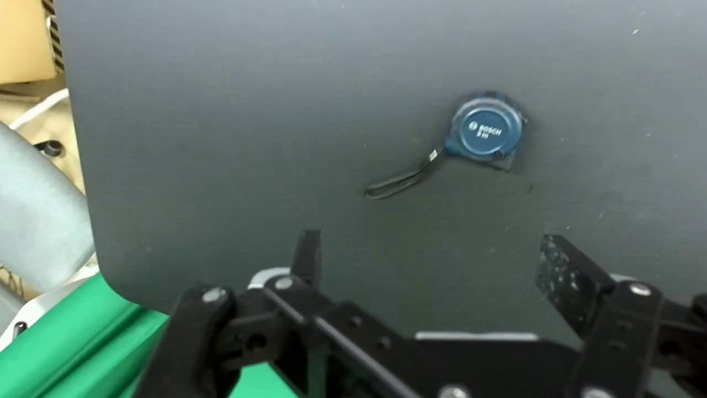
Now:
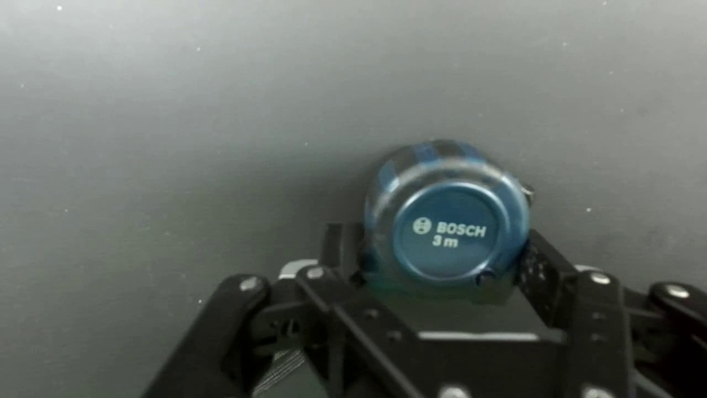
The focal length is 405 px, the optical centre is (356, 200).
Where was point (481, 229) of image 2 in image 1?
[499, 131]
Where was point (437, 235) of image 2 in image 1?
[479, 131]
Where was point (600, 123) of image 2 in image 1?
[576, 94]
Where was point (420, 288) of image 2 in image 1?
[466, 152]
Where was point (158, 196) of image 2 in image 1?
[360, 92]
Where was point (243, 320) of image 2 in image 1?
on the gripper
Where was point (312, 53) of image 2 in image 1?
[444, 39]
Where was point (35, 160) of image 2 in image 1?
[315, 66]
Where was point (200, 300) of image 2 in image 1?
[365, 145]
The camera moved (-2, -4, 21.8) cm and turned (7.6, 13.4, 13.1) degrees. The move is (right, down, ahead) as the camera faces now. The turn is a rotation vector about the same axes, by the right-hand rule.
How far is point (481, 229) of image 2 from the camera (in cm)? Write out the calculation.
Same point in image 1: (499, 131)
Lens distortion: small
With the camera's turn undone = (499, 131) rotated by (-7.6, -13.4, -13.1) degrees = (386, 169)
Disparity in x = 386 - 481 = -95 px
Pixels from centre = 386 - 356 = 30 px
Depth = (focal length · move right - pixels from centre · move ahead) / disparity = (405 · (-2) - 30 · 21.8) / (-95) = (-810 - 654) / (-95) = -1464 / (-95) = 15.4 cm
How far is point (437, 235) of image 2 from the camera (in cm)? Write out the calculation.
Same point in image 1: (479, 131)
Lens distortion: small
With the camera's turn undone = (479, 131) rotated by (-7.6, -13.4, -13.1) degrees = (369, 173)
Disparity in x = 369 - 437 = -68 px
Pixels from centre = 369 - 356 = 13 px
Depth = (focal length · move right - pixels from centre · move ahead) / disparity = (405 · (-2) - 13 · 21.8) / (-68) = (-810 - 283.4) / (-68) = -1093.4 / (-68) = 16.1 cm
